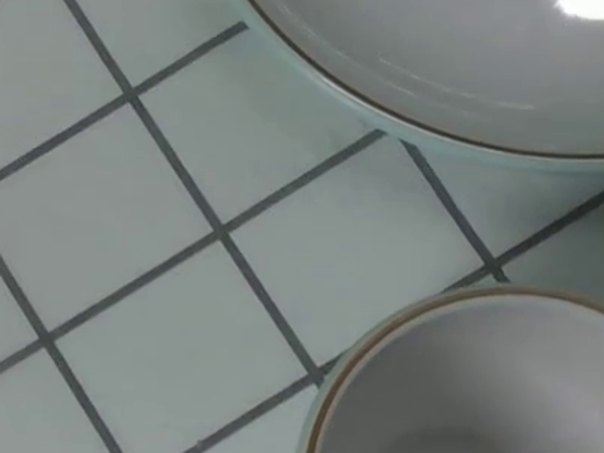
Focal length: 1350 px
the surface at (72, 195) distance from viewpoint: 31.1 centimeters
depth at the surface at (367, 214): 31.5 centimeters
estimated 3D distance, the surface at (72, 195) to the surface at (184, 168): 2.7 centimeters
